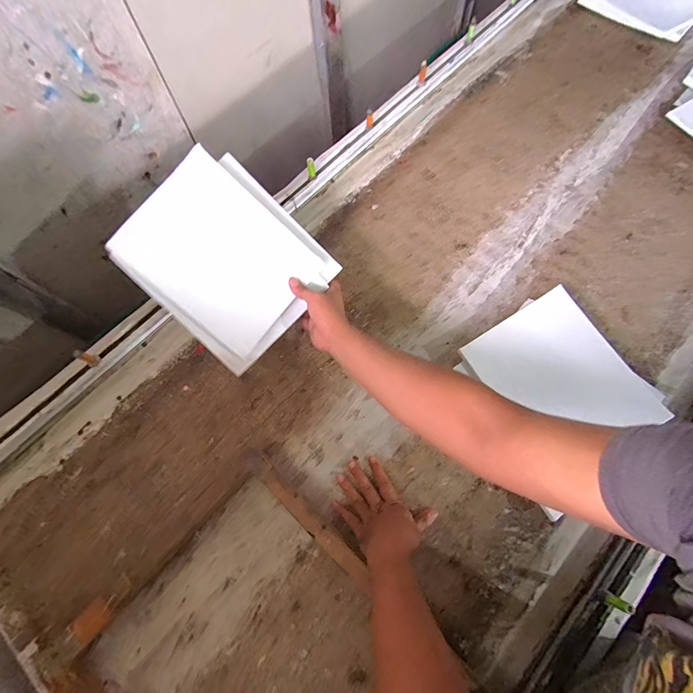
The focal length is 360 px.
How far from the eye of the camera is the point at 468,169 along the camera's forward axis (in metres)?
0.790

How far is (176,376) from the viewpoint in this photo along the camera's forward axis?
672 millimetres

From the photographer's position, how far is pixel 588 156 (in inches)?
30.36

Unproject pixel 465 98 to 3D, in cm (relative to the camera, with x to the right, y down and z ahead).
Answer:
(27.2, -56.9, 83.6)

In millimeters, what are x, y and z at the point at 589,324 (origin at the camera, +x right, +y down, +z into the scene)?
(410, -38, 615)

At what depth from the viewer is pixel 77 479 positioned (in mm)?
610

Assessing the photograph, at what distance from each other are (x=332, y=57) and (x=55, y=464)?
118.7cm

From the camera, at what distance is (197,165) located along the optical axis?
57.6cm

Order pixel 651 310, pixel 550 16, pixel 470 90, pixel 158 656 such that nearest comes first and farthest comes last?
pixel 158 656
pixel 651 310
pixel 470 90
pixel 550 16

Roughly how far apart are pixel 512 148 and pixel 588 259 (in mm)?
309

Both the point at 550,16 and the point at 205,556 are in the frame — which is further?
the point at 550,16

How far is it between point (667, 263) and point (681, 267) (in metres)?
0.024

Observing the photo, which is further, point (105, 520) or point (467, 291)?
point (467, 291)

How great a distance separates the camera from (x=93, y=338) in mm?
1031

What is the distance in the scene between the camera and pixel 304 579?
55.1cm

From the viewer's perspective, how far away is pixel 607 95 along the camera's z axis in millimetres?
796

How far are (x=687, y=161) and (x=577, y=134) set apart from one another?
21.9 centimetres

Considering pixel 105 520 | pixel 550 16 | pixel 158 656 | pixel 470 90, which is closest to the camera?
pixel 158 656

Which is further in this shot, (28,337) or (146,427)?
(28,337)

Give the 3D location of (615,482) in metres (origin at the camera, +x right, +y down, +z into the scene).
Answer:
(0.206, 0.104, 0.279)

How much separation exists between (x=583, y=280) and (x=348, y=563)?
2.118 ft

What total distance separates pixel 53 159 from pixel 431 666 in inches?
40.82

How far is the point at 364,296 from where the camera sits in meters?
0.710
